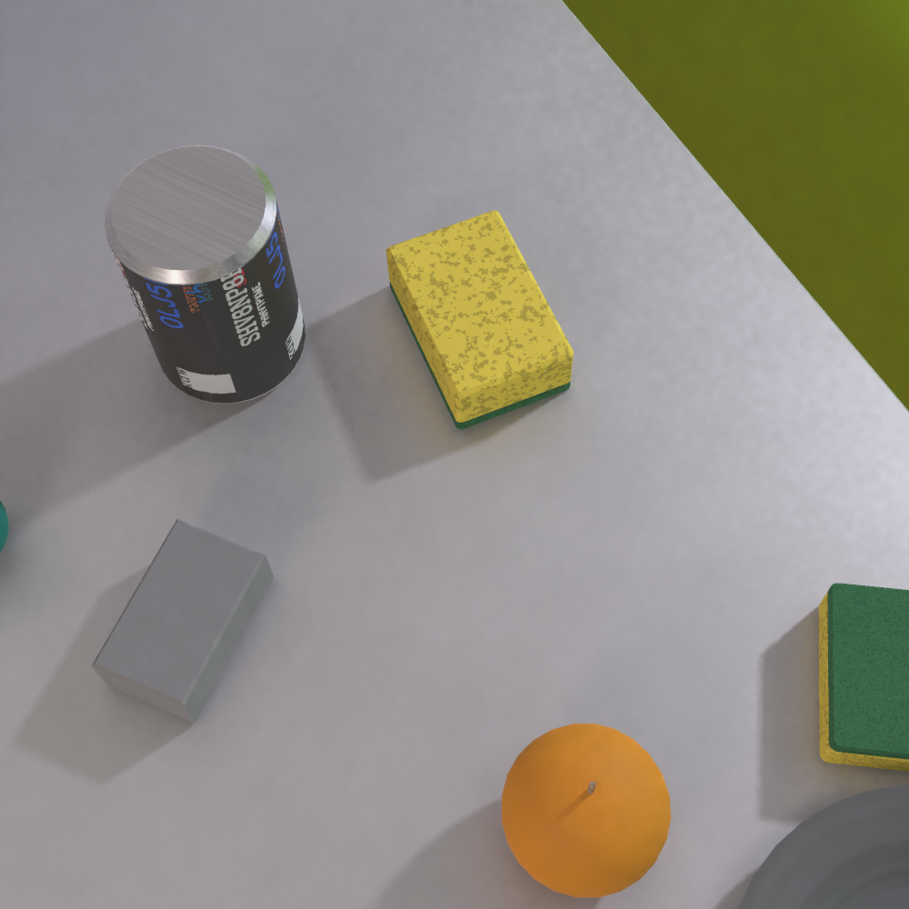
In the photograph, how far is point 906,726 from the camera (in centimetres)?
55.0

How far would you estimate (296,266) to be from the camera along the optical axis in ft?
2.268

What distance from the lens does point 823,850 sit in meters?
0.538

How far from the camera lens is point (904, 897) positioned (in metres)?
0.539

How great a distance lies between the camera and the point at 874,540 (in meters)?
0.614

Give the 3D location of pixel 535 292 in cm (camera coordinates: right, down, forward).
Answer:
(3.9, -7.7, 64.1)

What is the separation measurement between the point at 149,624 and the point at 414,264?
0.698 feet

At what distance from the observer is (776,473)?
2.070ft

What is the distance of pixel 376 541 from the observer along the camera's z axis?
620 millimetres

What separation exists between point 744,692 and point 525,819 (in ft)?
0.421

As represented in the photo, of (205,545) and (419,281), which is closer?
(205,545)

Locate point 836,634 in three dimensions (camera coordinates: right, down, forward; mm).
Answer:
(162, 76, 568)

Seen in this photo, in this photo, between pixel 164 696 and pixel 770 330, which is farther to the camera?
pixel 770 330

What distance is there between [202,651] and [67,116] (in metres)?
0.338

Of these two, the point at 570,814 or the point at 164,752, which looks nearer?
the point at 570,814

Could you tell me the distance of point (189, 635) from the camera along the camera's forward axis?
0.571 meters

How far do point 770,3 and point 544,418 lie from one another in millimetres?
584
